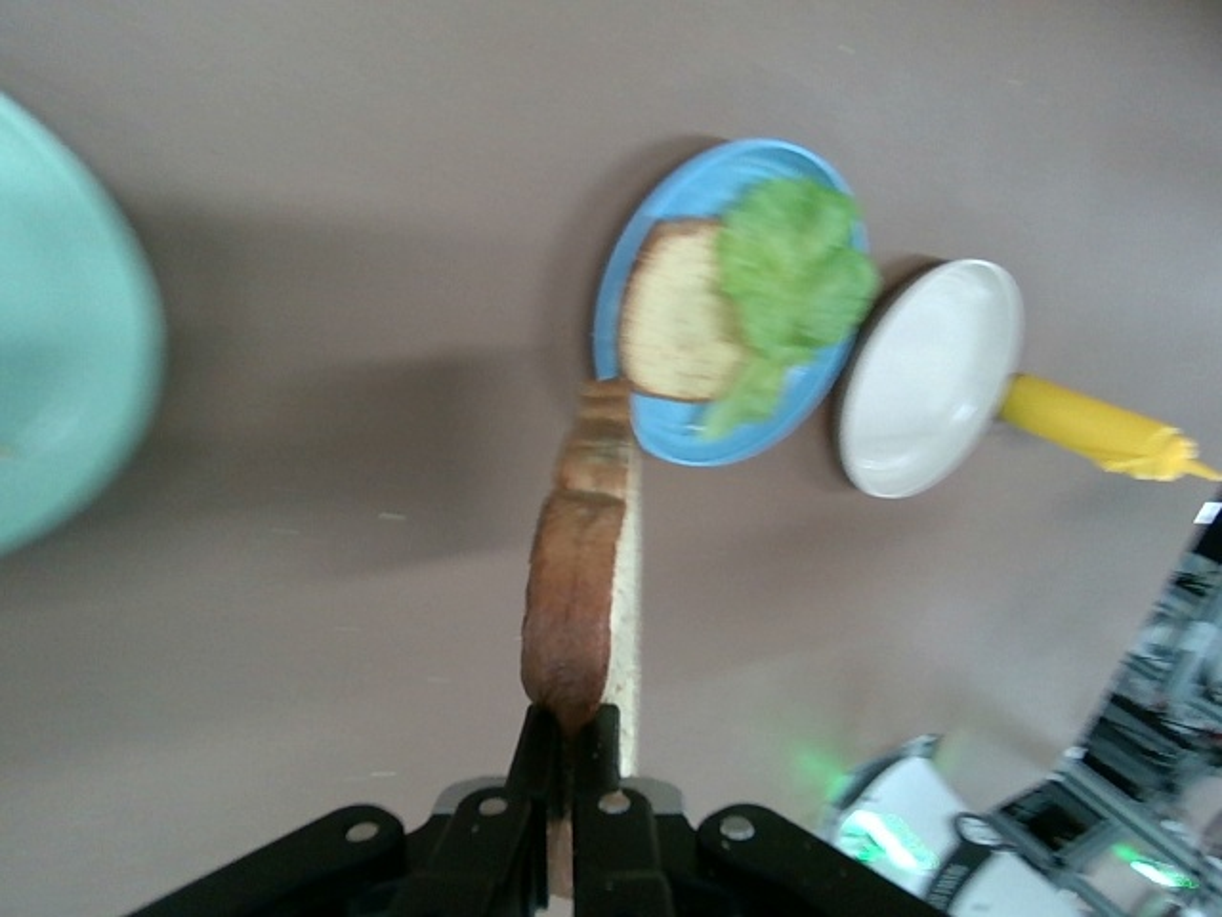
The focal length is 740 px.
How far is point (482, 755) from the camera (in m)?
0.528
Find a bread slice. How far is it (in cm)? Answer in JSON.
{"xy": [680, 344], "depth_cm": 42.9}
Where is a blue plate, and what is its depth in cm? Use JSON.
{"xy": [711, 180], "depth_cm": 41.1}
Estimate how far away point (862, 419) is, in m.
0.583
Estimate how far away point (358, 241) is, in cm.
33.8
